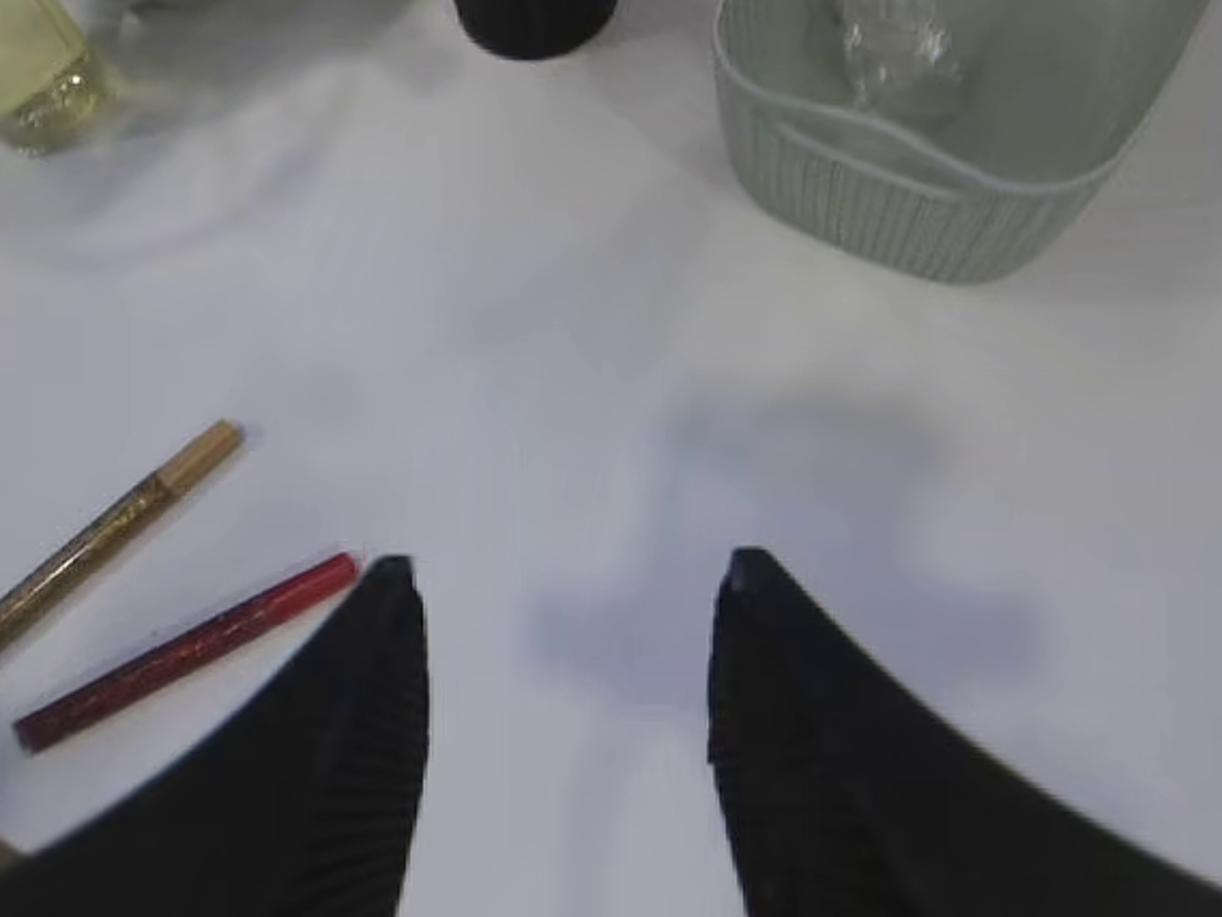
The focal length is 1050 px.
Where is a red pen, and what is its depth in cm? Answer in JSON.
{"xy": [248, 621], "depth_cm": 39.0}
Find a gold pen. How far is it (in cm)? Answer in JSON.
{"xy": [65, 572], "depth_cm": 40.8}
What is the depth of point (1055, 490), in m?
0.388
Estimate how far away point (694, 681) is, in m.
0.372
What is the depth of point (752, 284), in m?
0.437
